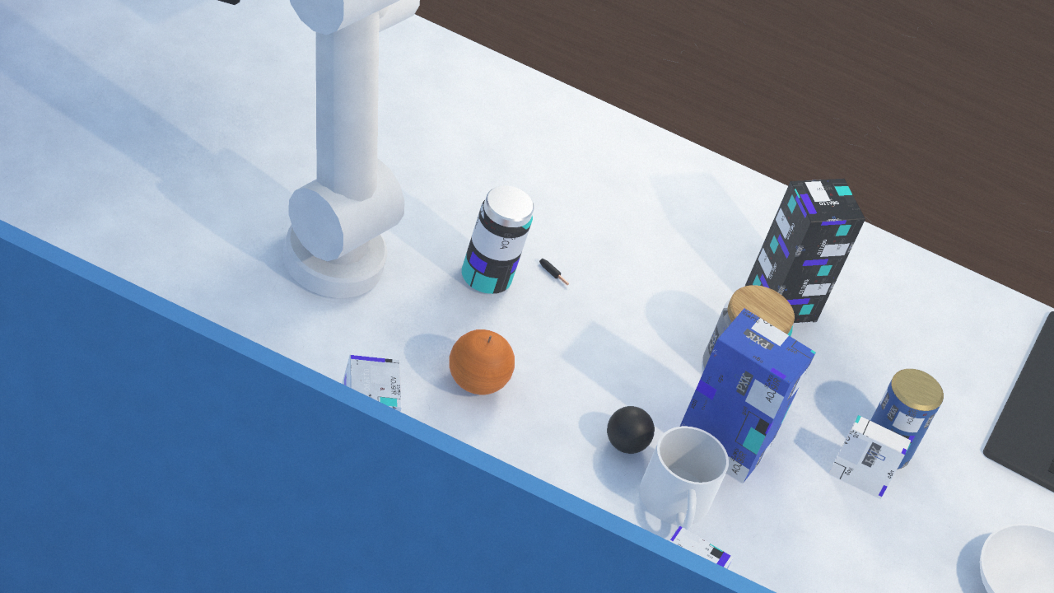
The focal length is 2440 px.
The actual distance between point [546, 265] and point [136, 204] is close to 0.52 metres.
Between the can at [909, 407] and point [768, 112], the one closer to the camera is the can at [909, 407].
The box at [869, 456] has a depth from the camera of 2.92 metres.
The estimated distance from point [500, 69] to the can at [909, 407] is 0.79 metres.
From the box at [869, 456] to the plug at [552, 270] it is 0.47 metres.
The z-distance from the camera to the plug at [552, 270] is 3.08 metres.
